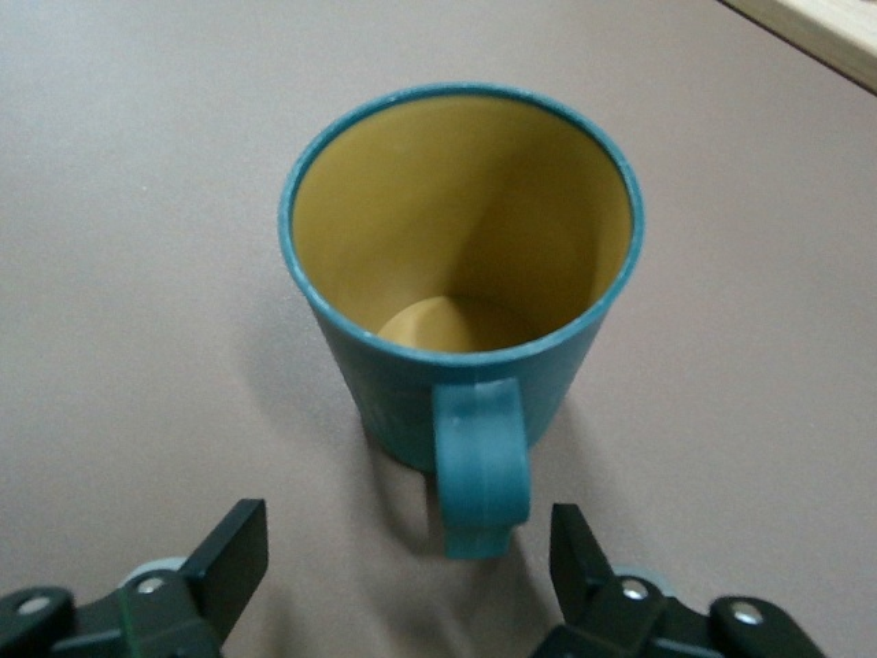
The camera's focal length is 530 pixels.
- If a lamp at the camera lit two equally pale objects, which would get less light, the handle at (x=483, y=466) or the cup at (x=461, y=218)?
1: the handle
2: the cup
- 2
- Suppose someone insists the cup at (x=461, y=218) is not closer to the camera than the handle at (x=483, y=466). Are they wrong or right?
1: right
2: wrong
- 1
